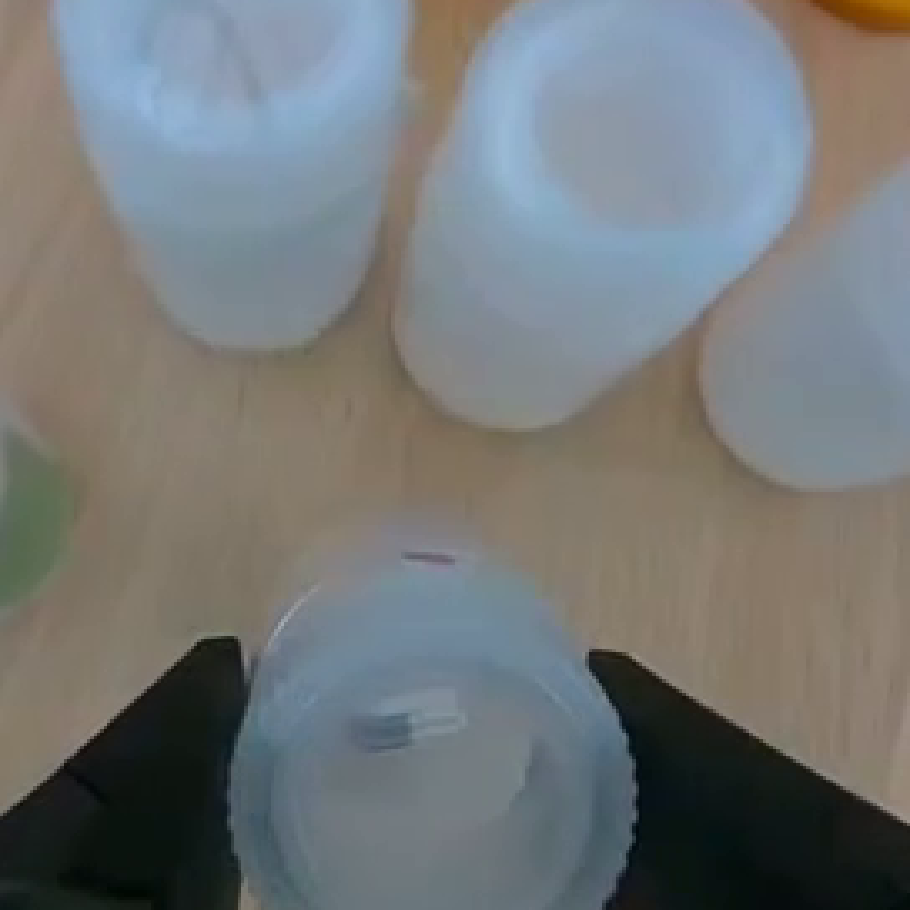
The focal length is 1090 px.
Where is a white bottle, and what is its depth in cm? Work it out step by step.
Pixel: (613, 182)
Endpoints: (467, 77), (699, 309)
Span in pixels = √((699 - 467)² + (309 - 77)²) = 328 px
Real span ≈ 3.0 cm
Distance = focal length · real span / span in pixels = 1090 · 3.0 / 328 = 10.0 cm
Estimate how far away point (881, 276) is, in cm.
10.6
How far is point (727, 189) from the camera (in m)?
0.094
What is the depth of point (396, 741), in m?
0.084
